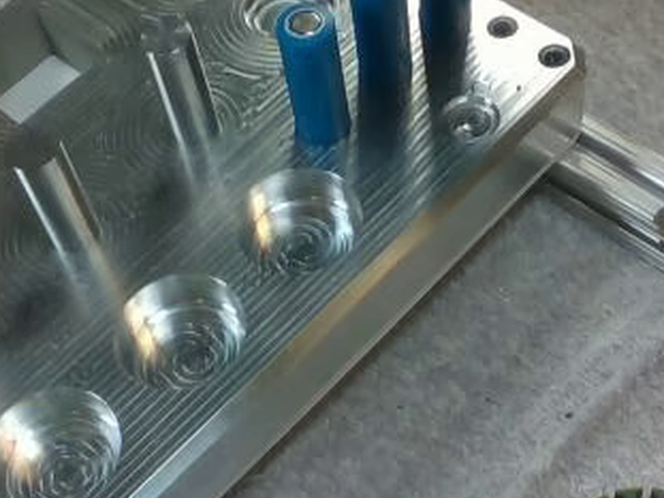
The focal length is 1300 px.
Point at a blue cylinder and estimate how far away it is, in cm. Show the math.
Position in the image: (306, 26)
Edges: (300, 4), (328, 144)
Apparent span = sqrt((328 - 300)**2 + (144 - 4)**2) = 143 px
True span ~ 4.5 cm
Depth = focal length * true span / apparent span = 1300 * 4.5 / 143 = 40.9 cm
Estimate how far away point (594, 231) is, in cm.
44.2
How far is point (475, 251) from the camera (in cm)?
44.3
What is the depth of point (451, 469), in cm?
40.3
